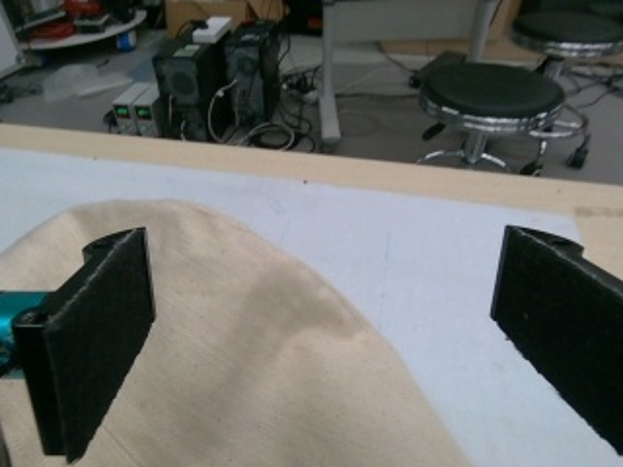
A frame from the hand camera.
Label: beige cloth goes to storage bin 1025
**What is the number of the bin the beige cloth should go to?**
Bin 1025

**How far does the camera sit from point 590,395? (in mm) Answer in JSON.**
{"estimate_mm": 77}

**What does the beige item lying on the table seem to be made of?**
It seems to be made of woven cloth, such as canvas.

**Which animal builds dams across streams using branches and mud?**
A beaver

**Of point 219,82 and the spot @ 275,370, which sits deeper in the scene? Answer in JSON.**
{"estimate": "point 219,82"}

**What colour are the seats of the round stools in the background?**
The stool seats are black.

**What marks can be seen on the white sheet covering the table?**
The white sheet has a few faint bluish lines drawn on it.

